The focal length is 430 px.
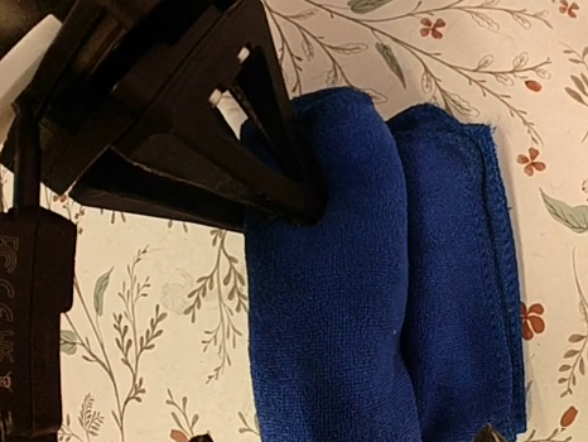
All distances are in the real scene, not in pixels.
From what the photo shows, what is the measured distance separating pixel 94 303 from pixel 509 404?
21.8 cm

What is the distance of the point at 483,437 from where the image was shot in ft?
0.262

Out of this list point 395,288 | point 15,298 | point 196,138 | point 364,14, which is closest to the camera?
point 15,298

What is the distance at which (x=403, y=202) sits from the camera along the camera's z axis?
151 mm

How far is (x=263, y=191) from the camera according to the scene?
0.415ft

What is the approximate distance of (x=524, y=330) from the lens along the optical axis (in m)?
0.155

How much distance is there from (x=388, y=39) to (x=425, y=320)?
0.136m

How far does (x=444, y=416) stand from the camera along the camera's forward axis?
15.0 centimetres

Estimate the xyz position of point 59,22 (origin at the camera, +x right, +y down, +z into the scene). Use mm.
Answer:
(-59, -49, 89)

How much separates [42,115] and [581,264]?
0.658 ft

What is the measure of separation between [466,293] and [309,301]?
6.7cm

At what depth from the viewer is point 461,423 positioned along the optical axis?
5.87 inches

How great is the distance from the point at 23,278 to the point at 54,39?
52 millimetres

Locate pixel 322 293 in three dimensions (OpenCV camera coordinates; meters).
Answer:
(0.009, 0.023, 0.136)

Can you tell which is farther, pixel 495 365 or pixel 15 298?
pixel 495 365

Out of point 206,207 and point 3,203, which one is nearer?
point 206,207

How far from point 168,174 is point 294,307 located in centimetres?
5.8

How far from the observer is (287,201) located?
0.443 feet

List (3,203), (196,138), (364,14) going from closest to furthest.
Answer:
(196,138), (364,14), (3,203)

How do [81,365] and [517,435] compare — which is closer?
[517,435]

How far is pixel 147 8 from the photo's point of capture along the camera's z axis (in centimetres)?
7.7

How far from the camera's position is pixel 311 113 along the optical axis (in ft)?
0.505

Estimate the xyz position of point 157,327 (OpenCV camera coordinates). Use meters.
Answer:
(-0.071, 0.054, 0.210)
